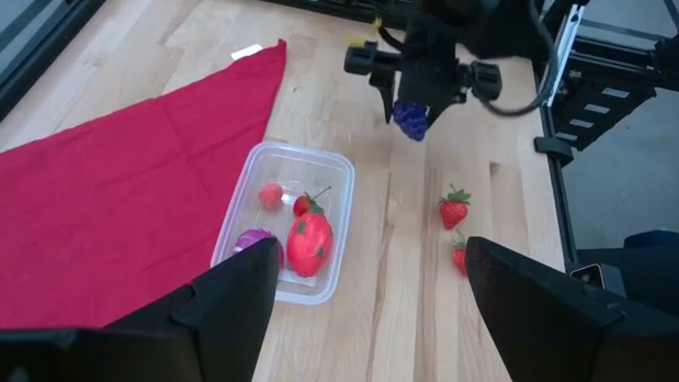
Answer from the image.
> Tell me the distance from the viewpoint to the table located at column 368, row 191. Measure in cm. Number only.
45.5
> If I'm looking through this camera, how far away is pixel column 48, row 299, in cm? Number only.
34.4
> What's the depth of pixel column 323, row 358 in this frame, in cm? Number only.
35.1
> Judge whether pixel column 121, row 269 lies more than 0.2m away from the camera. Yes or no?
yes
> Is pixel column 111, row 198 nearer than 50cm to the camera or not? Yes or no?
yes
